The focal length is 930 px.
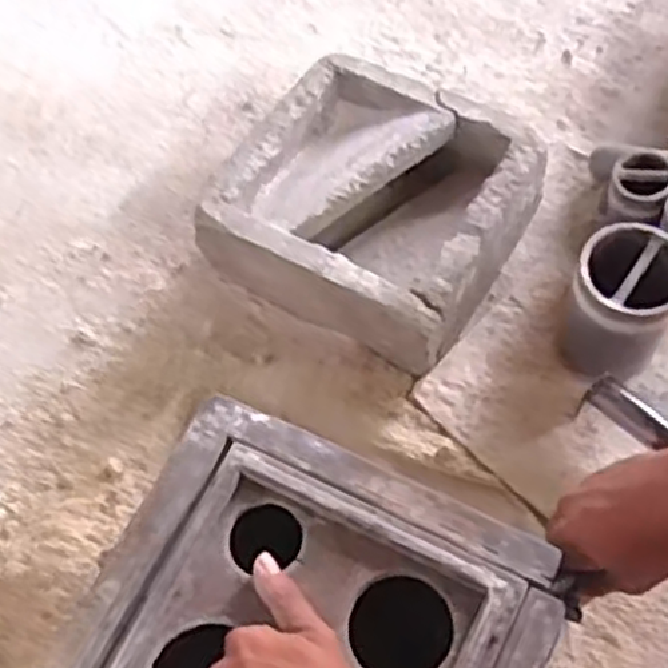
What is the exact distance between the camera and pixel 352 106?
0.760 m

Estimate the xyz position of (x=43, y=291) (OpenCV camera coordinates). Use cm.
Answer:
(-23.8, -3.4, 78.3)

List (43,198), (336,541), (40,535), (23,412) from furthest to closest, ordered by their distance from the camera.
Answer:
(43,198) > (23,412) > (40,535) > (336,541)

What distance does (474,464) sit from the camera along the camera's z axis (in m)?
0.682

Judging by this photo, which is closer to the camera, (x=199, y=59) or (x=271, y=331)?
(x=271, y=331)

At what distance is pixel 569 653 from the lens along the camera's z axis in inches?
24.33

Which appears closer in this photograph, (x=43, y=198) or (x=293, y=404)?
(x=293, y=404)

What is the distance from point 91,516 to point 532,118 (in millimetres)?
504

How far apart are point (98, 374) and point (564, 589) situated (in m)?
0.393

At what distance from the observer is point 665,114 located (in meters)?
0.830

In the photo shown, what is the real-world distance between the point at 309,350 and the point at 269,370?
35mm

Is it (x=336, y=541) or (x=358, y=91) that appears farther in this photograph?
(x=358, y=91)

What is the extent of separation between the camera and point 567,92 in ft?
2.736

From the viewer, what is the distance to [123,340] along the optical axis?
0.756 metres

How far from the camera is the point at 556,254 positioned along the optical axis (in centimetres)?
76.7

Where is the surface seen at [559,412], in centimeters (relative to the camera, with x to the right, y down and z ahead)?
(17.1, 5.9, 70.2)

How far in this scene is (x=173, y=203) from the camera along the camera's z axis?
811 mm

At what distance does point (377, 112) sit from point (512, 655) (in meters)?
0.433

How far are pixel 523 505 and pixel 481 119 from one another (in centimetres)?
29.3

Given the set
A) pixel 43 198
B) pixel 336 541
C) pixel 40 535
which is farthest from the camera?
pixel 43 198

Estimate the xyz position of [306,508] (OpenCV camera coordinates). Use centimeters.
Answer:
(-1.6, 10.3, 55.1)

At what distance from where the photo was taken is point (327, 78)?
745 mm

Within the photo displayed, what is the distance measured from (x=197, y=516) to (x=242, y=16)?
52.9 centimetres
